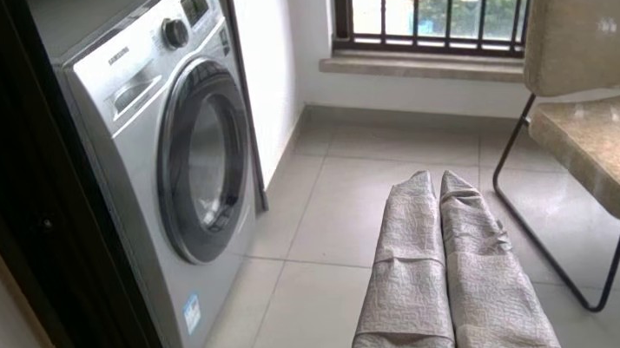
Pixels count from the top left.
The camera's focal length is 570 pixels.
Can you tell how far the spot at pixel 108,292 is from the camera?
3.0 feet or so.
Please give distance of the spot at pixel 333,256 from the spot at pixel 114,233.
~3.1 feet
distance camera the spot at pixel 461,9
6.9 feet, roughly.
